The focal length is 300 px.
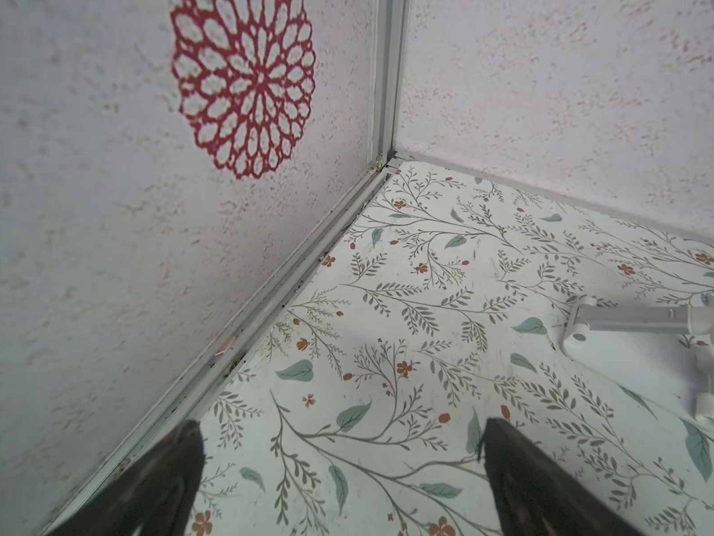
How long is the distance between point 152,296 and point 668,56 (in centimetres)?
54.9

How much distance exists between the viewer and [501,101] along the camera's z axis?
41.3cm

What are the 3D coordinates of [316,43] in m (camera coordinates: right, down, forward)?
(-0.044, -0.221, 0.313)

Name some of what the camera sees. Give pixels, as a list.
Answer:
- white stand [653, 333]

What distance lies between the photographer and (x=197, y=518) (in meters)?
0.21

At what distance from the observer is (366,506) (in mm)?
211

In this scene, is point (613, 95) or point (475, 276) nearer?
point (475, 276)

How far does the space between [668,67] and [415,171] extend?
279 millimetres

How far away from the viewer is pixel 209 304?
1.020ft

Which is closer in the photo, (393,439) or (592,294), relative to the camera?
(393,439)

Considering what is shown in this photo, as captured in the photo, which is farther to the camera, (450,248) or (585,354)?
(450,248)

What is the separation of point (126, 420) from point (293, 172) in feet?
0.94

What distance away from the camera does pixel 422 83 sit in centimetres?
44.7

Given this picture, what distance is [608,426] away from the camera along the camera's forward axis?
24.2 cm

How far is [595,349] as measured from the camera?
26.8 centimetres

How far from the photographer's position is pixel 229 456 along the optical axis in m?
0.23

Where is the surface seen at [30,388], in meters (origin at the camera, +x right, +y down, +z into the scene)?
(-0.221, 0.076, 0.195)

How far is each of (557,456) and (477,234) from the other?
0.22 meters
